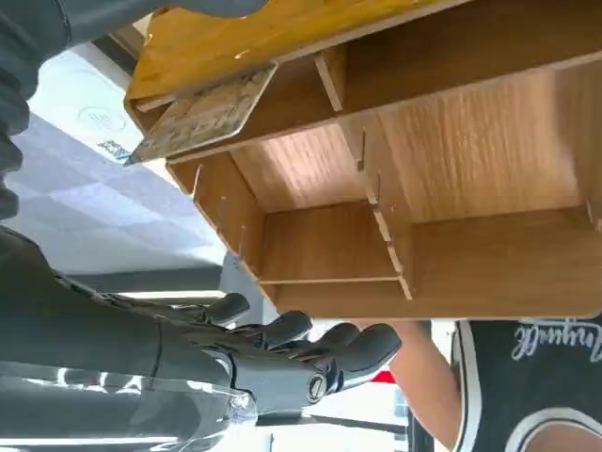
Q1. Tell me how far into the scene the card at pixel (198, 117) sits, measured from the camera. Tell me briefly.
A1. Close to 158 mm.

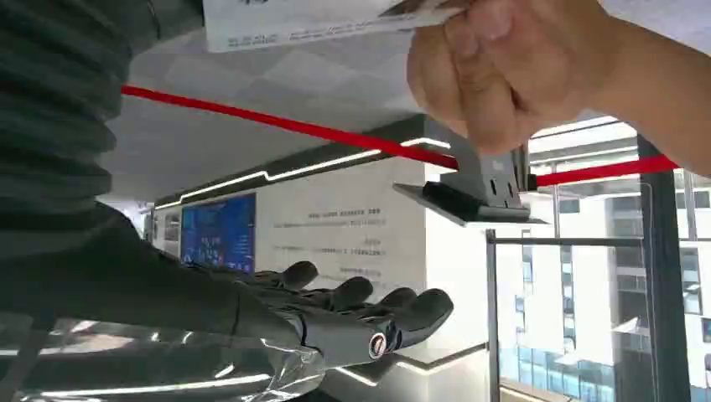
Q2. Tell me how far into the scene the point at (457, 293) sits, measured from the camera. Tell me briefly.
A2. Close to 3403 mm.

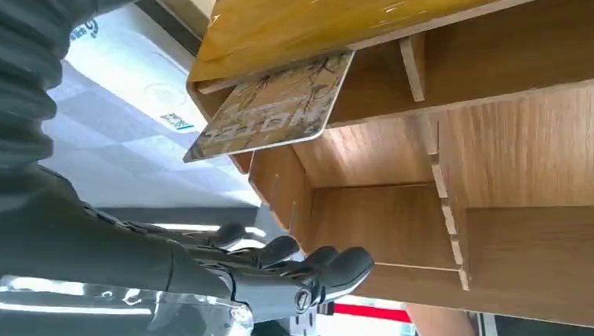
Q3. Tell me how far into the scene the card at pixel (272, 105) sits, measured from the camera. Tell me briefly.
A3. Close to 122 mm.

